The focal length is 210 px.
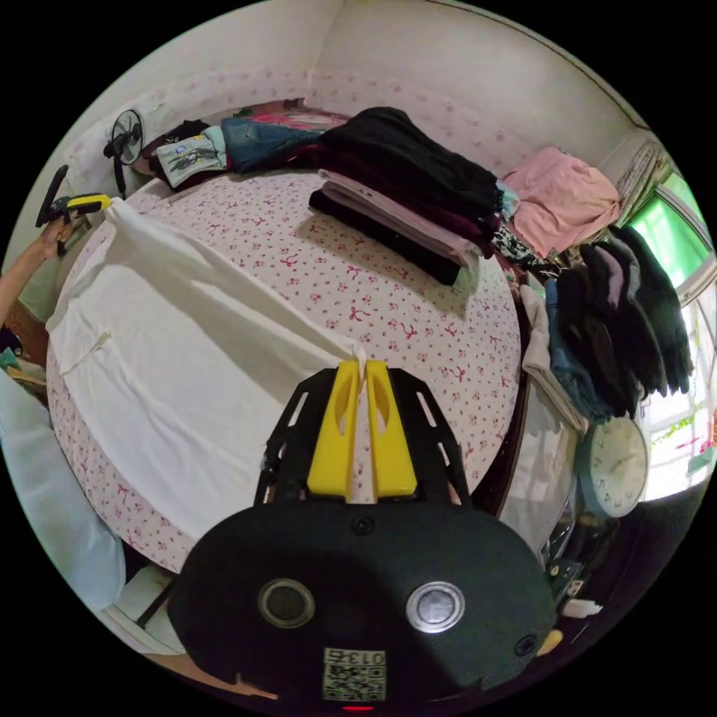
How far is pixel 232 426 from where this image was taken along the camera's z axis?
200mm

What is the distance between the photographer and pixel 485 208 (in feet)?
0.75

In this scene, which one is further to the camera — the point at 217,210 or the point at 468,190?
the point at 217,210

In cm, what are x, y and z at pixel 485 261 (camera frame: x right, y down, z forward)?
(31.6, -26.2, 43.9)

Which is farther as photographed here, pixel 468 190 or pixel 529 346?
pixel 529 346

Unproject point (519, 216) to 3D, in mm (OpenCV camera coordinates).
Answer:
(906, -846, 809)

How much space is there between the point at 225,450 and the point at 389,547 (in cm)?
22.2

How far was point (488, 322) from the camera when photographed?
1.184ft

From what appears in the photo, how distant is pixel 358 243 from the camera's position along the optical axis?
1.109 feet

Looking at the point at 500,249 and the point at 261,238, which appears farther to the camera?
the point at 500,249

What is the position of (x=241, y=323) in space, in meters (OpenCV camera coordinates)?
(-0.141, -0.049, 0.222)

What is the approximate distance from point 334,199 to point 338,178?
0.04m

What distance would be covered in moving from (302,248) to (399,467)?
1.139ft

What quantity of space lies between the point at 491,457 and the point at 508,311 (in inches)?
12.55

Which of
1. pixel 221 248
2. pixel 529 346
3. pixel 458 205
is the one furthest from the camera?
pixel 529 346

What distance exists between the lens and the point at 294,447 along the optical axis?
0.230 ft

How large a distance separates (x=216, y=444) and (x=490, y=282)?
57.9cm

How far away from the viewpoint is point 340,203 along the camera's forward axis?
315 millimetres

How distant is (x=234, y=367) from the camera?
218 mm

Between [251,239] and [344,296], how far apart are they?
0.645 feet

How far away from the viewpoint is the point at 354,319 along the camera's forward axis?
286mm

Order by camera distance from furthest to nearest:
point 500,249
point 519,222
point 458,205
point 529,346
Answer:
point 519,222
point 500,249
point 529,346
point 458,205

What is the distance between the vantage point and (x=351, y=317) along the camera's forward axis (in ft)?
0.94
